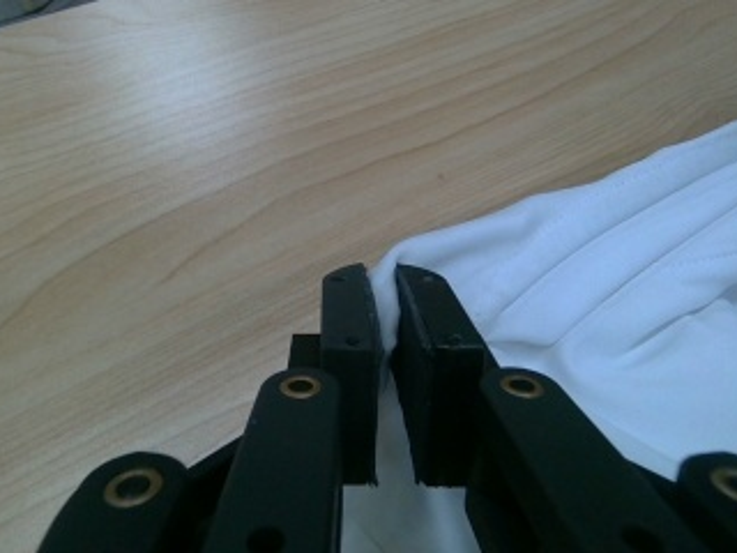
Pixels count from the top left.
> Distance of pixel (178,100) relative to the white shirt at (655,312)? Give it in cm.
around 16.7 cm
> Determine the distance from pixel (728,203) to pixel (500,379). Give it in cm.
around 11.2 cm
> Need the closer of the white shirt at (655,312) and pixel (162,134) to the camera.
the white shirt at (655,312)
> Work out how far pixel (728,203) is from the camera's viewpoint. Give it in cm.
around 14.2 cm
> Distance of pixel (604,263) from the lens? Give it in cm.
around 12.9 cm
> Need to know if pixel (579,171) is further from the camera than pixel (500,379).
yep
> Report the depth value at pixel (733,434). Give it in cm.
around 11.5 cm
